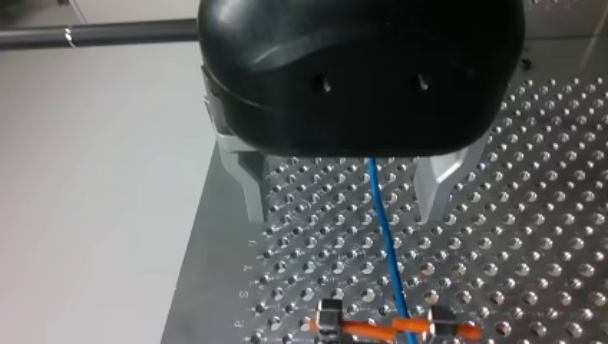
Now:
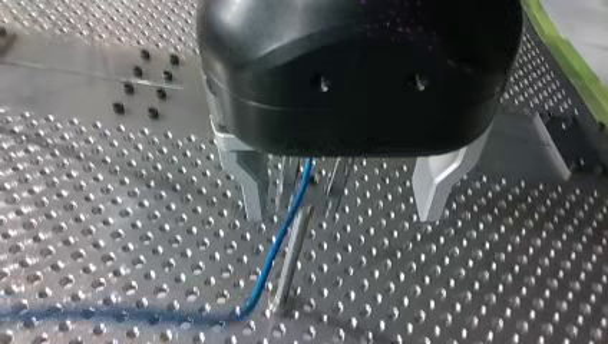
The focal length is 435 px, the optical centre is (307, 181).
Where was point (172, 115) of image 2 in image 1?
[541, 62]
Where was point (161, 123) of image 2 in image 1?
[537, 71]
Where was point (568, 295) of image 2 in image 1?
out of view
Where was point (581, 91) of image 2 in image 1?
out of view
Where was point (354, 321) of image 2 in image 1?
out of view
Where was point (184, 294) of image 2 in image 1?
out of view
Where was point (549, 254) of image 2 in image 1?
out of view
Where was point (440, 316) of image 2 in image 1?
out of view
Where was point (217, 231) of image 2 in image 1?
out of view
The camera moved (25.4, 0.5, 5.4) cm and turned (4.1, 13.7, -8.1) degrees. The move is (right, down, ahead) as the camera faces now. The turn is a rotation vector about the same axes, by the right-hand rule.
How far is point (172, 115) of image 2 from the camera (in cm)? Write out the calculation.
Same point in image 1: (541, 62)
Lens distortion: small
Without the rotation = (541, 62) rotated by (-4.1, -13.7, 8.1) degrees = (429, 128)
Disparity in x = 429 − 172 = 257 px
Pixels from centre = 429 − 307 = 122 px
Depth = (focal length × move right − pixels from centre × move ahead) ÷ disparity = (435 × 25.4 − 122 × 5.4) ÷ 257 = (11049 − 658.8) ÷ 257 = 10390.2 ÷ 257 = 40.4 cm
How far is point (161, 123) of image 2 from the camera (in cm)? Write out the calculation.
Same point in image 1: (537, 71)
Lens distortion: small
Without the rotation = (537, 71) rotated by (-4.1, -13.7, 8.1) degrees = (425, 135)
Disparity in x = 425 − 161 = 264 px
Pixels from centre = 425 − 307 = 118 px
Depth = (focal length × move right − pixels from centre × move ahead) ÷ disparity = (435 × 25.4 − 118 × 5.4) ÷ 264 = (11049 − 637.2) ÷ 264 = 10411.8 ÷ 264 = 39.4 cm
